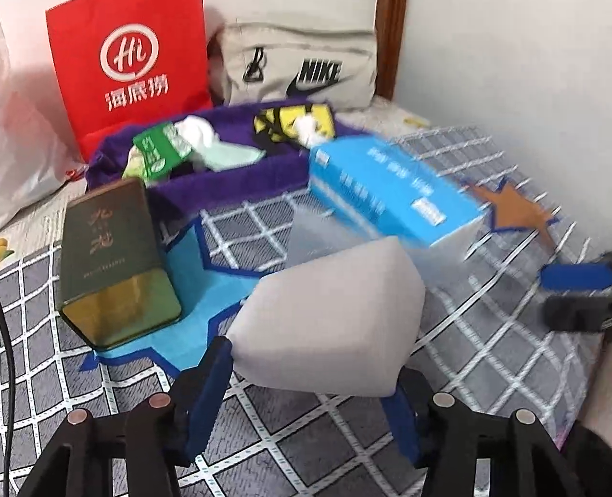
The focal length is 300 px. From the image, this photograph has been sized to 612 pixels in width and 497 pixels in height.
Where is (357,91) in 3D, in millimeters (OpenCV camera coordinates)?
(101, -309, 514)

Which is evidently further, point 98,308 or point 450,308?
point 450,308

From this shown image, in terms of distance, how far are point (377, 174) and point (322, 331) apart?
192 mm

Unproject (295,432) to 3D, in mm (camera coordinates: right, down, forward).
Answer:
(-6, 107, 149)

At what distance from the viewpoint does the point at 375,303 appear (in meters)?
0.084

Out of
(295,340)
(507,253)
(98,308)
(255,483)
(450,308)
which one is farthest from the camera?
(507,253)

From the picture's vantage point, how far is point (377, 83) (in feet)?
2.369

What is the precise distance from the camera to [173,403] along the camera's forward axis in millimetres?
68

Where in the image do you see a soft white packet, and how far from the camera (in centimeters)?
(330,313), 8.9 centimeters

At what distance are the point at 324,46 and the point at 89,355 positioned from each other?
55.5 cm

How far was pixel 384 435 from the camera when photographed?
0.150 meters

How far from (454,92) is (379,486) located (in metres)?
0.770

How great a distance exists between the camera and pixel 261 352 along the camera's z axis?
0.311 feet

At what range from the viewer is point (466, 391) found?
0.169 meters

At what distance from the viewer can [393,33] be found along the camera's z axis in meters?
0.608

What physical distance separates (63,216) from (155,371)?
262 millimetres

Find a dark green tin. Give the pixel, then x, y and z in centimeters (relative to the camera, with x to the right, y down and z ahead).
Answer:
(113, 261), at (-11.9, 0.6, 15.5)

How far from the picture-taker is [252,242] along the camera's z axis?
0.840ft

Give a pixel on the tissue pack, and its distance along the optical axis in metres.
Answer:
(392,188), 0.231 metres

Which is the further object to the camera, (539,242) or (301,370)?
(539,242)
